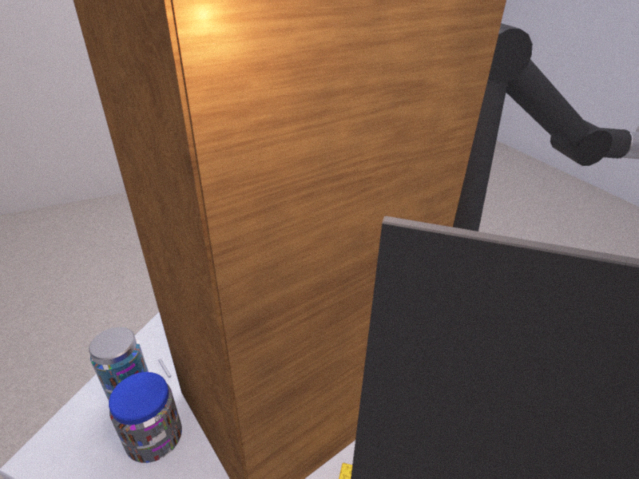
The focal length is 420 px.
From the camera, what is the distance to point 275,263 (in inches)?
14.18

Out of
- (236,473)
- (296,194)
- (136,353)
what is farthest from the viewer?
(136,353)

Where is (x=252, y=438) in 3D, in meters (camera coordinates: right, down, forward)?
(-0.075, 0.223, 0.470)

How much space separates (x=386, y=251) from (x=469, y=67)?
0.245m

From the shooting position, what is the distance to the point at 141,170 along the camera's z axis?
0.395m

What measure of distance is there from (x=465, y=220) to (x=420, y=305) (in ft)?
1.442

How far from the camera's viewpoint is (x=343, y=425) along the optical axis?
60.6 centimetres

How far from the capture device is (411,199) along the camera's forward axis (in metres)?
0.441

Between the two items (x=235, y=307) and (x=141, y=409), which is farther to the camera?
(x=141, y=409)

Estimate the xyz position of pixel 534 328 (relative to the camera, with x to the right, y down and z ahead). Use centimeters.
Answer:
(12.9, 5.3, 25.1)

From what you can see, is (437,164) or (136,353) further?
(136,353)

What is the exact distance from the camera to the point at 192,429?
66.8 centimetres

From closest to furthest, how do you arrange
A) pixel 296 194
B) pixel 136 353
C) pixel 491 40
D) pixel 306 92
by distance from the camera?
pixel 306 92 → pixel 296 194 → pixel 491 40 → pixel 136 353

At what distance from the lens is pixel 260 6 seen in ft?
0.817

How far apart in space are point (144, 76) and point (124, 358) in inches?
18.25

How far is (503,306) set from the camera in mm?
249

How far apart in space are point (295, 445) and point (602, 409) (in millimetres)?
379

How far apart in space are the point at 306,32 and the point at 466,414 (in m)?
0.293

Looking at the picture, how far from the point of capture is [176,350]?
0.600 metres

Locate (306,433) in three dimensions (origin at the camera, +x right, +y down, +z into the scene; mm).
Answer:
(-17, 253, 545)

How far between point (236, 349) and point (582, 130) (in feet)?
2.091

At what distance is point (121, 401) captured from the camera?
1.909 feet
